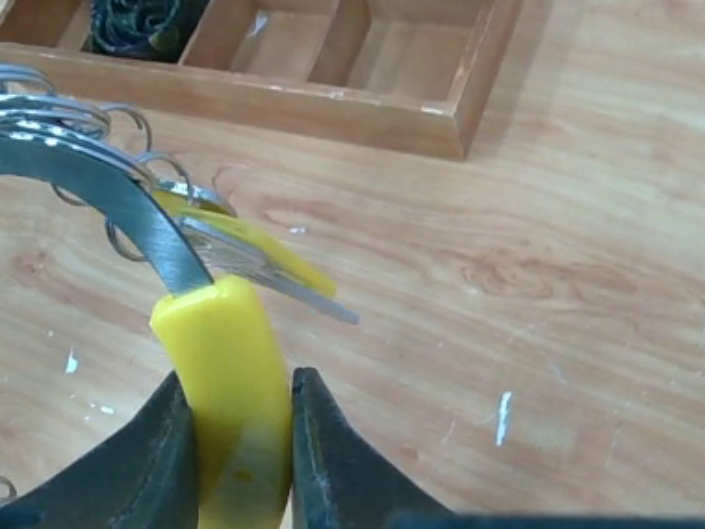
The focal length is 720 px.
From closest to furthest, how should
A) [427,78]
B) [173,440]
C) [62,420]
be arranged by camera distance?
[173,440], [62,420], [427,78]

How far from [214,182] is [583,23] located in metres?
0.23

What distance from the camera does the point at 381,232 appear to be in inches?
16.03

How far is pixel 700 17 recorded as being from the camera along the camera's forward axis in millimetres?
413

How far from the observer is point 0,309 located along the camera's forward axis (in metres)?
0.45

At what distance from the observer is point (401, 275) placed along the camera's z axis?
393 millimetres

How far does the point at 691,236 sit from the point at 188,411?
1.038 feet

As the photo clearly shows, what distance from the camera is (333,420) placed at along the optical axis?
11.1 cm

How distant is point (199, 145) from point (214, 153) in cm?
1.3

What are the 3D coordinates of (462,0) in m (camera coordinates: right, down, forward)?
(0.062, -0.149, 0.422)

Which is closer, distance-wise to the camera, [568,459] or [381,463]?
[381,463]

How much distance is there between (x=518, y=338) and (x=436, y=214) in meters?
0.08

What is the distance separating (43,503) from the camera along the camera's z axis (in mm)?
75

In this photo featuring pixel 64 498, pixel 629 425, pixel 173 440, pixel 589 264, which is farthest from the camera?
pixel 589 264

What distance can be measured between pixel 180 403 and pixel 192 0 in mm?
374

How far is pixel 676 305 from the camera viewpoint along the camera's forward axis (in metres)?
0.35

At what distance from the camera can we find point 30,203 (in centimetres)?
48.4

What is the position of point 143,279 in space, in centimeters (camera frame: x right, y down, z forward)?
(-12.9, 0.9, 43.4)

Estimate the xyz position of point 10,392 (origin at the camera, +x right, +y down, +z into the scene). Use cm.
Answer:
(-21.2, 7.9, 42.5)

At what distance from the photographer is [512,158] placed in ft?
1.33

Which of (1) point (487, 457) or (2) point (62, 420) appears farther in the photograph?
(2) point (62, 420)

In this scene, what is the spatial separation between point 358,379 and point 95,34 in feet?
0.91

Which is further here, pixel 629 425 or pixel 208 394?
pixel 629 425
